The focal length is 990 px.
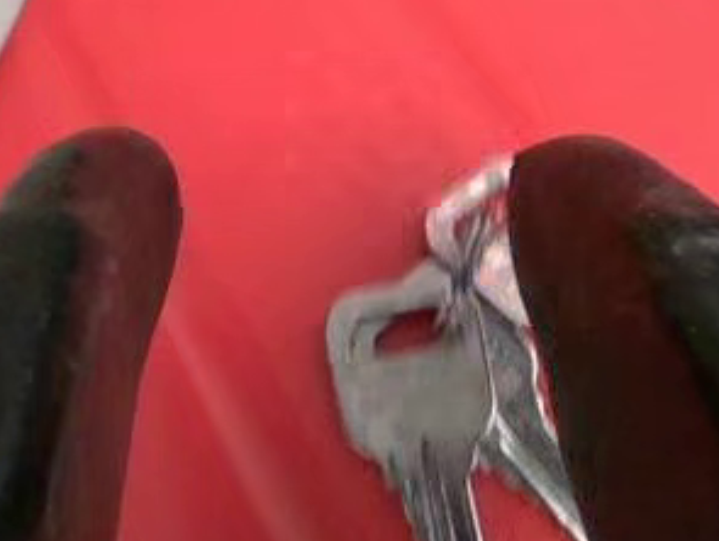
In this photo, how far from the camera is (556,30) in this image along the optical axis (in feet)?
0.454

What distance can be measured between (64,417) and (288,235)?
0.072 meters

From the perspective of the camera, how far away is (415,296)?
127 millimetres

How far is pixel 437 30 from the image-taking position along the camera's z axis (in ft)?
0.458

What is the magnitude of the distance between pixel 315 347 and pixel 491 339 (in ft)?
0.073

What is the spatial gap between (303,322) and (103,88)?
0.153 ft

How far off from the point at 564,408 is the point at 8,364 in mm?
58

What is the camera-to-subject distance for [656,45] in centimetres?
13.7

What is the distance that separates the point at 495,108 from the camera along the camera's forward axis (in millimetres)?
135

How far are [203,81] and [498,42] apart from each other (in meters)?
0.042

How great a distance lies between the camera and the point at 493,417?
12.3 cm

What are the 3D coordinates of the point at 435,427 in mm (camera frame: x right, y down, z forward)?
(9, 19, 123)

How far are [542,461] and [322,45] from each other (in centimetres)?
6.4

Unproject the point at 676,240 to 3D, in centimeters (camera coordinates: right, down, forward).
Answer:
(2.3, -0.2, 7.3)

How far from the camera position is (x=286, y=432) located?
123 millimetres

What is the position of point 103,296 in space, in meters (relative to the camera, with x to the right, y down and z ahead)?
(-0.018, 0.002, 0.070)

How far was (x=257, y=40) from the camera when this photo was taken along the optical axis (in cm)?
14.1

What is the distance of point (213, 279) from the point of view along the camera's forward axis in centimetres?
13.0
